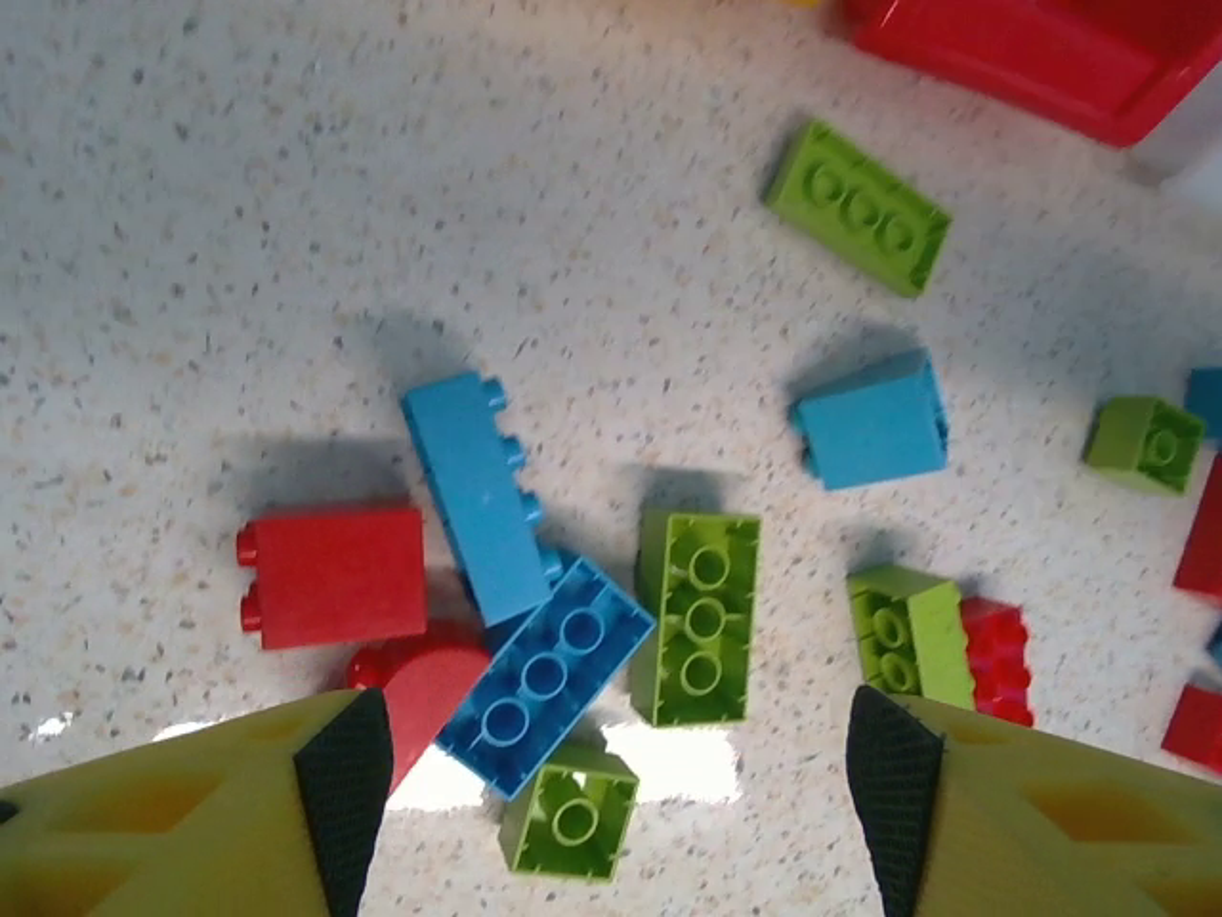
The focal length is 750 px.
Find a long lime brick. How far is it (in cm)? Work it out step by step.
Location: (697, 616)
Edges: (684, 725), (701, 513)
Apparent size = sqrt((701 - 684)**2 + (725 - 513)**2) = 213 px
True size ~ 6.3 cm
Depth = focal length * true size / apparent size = 750 * 6.3 / 213 = 22.2 cm
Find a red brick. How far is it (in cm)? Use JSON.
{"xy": [340, 574], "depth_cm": 17.8}
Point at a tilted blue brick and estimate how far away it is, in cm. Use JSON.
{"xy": [545, 679], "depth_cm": 20.9}
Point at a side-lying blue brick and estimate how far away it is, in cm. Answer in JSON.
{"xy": [478, 497], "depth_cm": 18.8}
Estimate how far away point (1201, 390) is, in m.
0.315
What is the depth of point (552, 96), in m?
0.222
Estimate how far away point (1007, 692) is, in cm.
26.7
